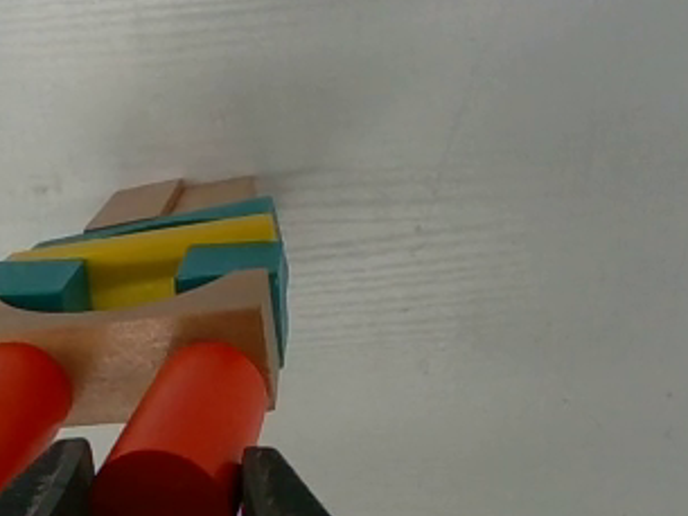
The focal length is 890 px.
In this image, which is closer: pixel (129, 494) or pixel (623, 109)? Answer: pixel (129, 494)
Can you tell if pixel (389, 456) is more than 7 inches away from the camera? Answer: yes
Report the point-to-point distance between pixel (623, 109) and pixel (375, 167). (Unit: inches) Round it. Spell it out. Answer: three inches
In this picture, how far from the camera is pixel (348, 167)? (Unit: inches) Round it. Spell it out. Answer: twelve inches
